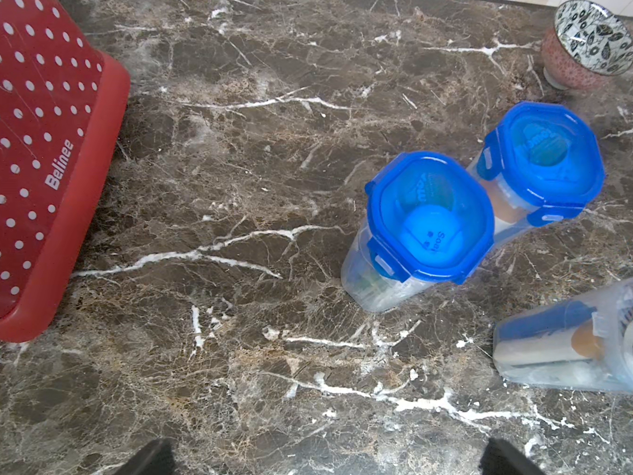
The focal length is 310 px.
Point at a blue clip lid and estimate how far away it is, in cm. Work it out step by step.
Location: (430, 213)
Edge pixels: (429, 152), (429, 280)
Size in pixels = 280 − 152 = 128 px
True size ≈ 8.5 cm
Distance from the camera = focal length × true size / size in pixels = 310 × 8.5 / 128 = 20.6 cm
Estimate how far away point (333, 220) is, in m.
0.355
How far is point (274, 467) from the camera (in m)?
0.285
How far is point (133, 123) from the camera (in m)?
0.351
